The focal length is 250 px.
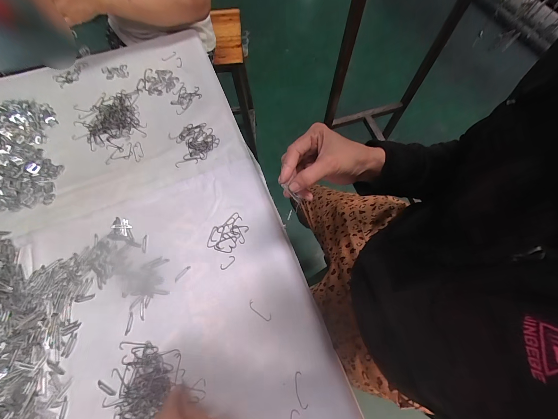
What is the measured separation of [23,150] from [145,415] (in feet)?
1.824

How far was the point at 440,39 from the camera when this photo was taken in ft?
2.859

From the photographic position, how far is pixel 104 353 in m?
0.387

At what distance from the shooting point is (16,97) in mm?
589

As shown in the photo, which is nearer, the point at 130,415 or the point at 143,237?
the point at 130,415

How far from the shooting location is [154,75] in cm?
61.1

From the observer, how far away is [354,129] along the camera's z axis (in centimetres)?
113.2

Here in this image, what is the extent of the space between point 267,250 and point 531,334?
33.8 cm

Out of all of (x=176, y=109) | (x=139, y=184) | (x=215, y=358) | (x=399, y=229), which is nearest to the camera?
(x=399, y=229)

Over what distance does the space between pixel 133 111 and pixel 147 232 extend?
29.4cm

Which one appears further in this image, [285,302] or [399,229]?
[285,302]

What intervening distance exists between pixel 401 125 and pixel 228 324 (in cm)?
173.4

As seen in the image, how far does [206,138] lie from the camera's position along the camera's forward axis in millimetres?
533

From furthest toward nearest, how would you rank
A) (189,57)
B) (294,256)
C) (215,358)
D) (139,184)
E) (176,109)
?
(189,57), (176,109), (139,184), (294,256), (215,358)

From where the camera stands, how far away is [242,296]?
415 mm

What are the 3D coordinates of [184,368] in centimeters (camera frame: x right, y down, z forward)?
(-14.0, 23.7, 37.8)

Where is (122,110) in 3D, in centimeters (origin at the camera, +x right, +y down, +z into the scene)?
(-35.1, -22.2, 56.9)

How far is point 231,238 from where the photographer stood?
453 millimetres

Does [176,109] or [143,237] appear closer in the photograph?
[143,237]

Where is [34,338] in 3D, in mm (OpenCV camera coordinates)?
(-375, 197, 389)

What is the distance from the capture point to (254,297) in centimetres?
41.5

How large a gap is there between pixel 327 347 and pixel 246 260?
0.613 feet

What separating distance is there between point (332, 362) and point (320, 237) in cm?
28.5
